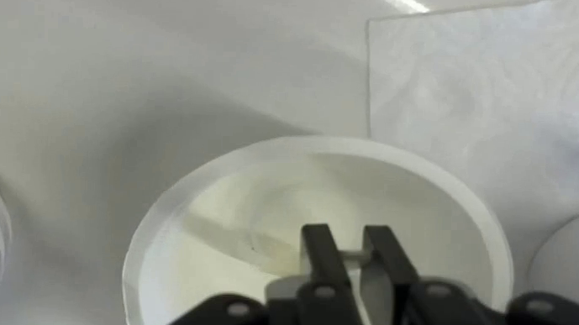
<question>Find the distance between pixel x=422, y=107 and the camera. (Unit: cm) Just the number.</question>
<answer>26.5</answer>
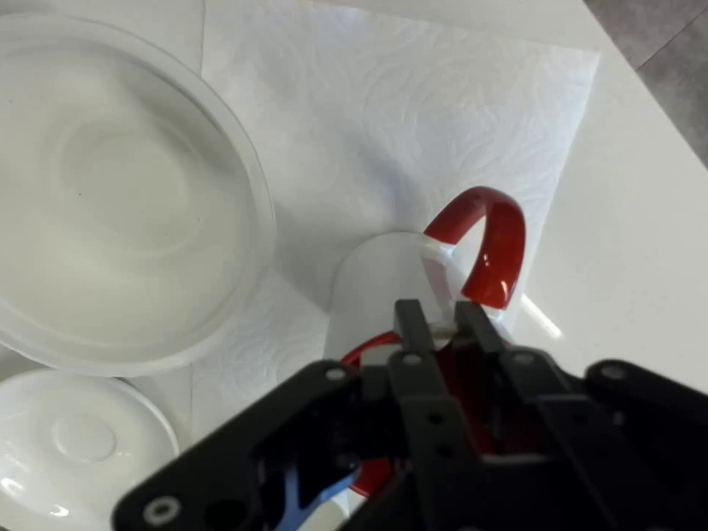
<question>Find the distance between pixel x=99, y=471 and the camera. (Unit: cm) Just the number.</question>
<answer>33.6</answer>
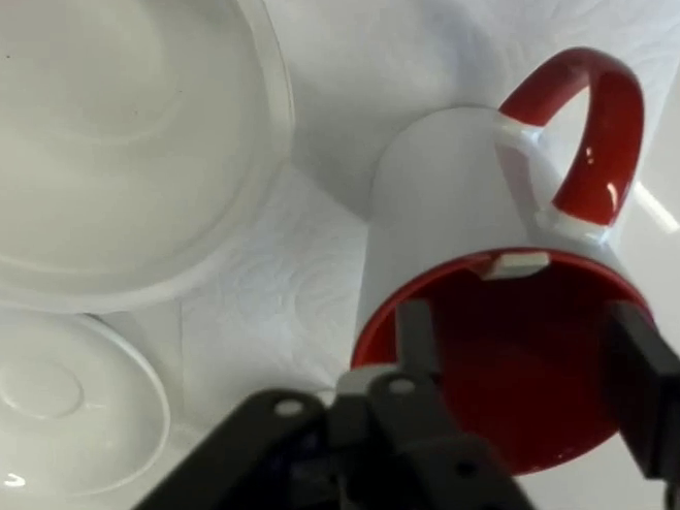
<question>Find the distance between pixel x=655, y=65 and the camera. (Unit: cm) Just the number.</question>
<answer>26.9</answer>
